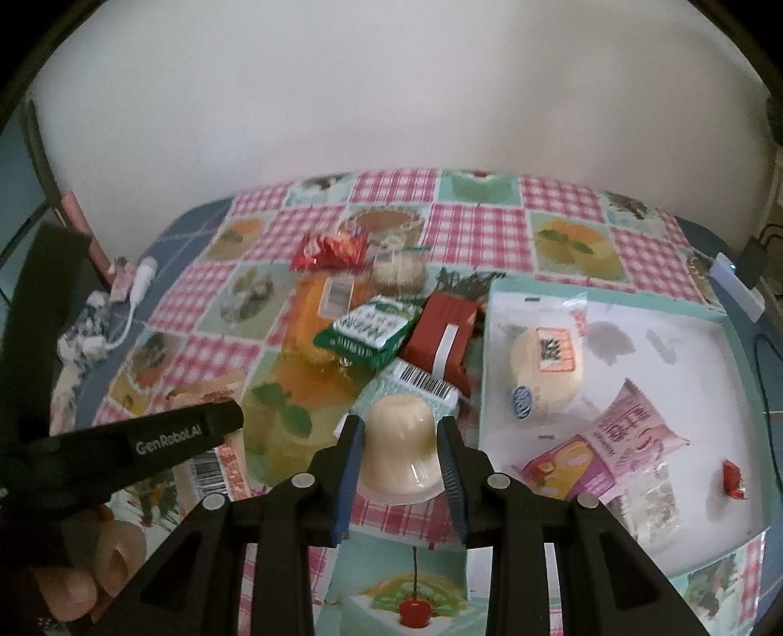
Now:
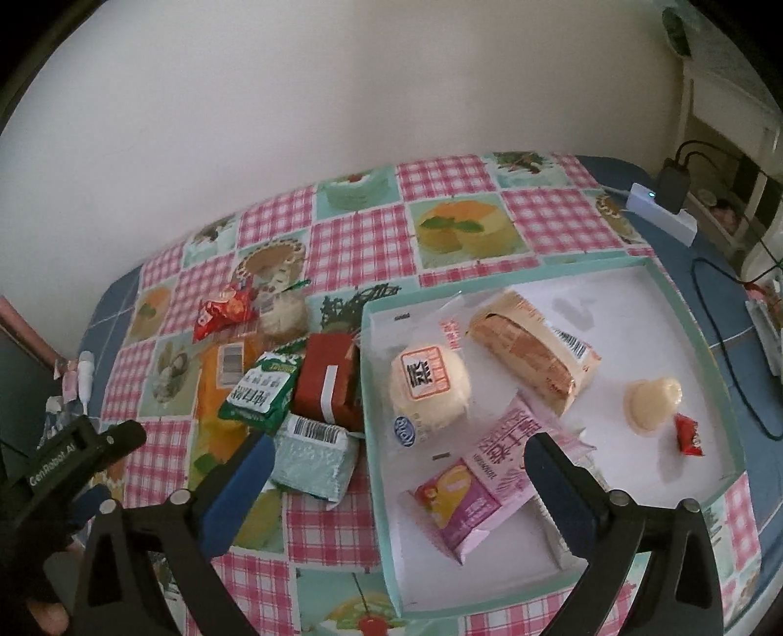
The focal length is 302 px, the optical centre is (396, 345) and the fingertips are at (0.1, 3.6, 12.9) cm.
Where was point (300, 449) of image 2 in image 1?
[404, 396]
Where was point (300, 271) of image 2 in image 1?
[417, 239]
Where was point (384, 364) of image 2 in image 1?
[507, 337]
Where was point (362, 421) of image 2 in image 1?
[470, 388]
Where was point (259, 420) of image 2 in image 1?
[364, 356]
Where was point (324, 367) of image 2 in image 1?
[443, 325]
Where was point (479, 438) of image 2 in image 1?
[594, 420]
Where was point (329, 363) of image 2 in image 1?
[450, 322]
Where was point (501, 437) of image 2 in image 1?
[619, 418]
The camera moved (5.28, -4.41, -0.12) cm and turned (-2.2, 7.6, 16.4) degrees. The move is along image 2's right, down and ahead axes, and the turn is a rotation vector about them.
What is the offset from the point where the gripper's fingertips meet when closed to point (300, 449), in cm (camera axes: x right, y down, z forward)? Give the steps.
Same point in image 1: (404, 396)
Lens distortion: too large to triangulate
Estimated depth ≈ 18.6 cm
Right of the camera ≈ -6.4 cm
Down from the camera ≈ 7.0 cm
Offset = (right, down, depth) - fingertips = (-6.4, 7.0, 18.6) - (0.1, 3.6, 12.9) = (-6.5, 3.4, 5.7) cm
Would closing now pinch that exact spot? no
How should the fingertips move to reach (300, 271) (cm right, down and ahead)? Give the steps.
Same point in image 1: (417, 239)
Lens distortion: too large to triangulate
Estimated depth ≈ 32.1 cm
Right of the camera ≈ -10.8 cm
Down from the camera ≈ -8.3 cm
Offset = (right, down, depth) - fingertips = (-10.8, -8.3, 32.1) - (0.1, 3.6, 12.9) = (-10.9, -11.9, 19.2) cm
Would closing now pinch that exact spot? no
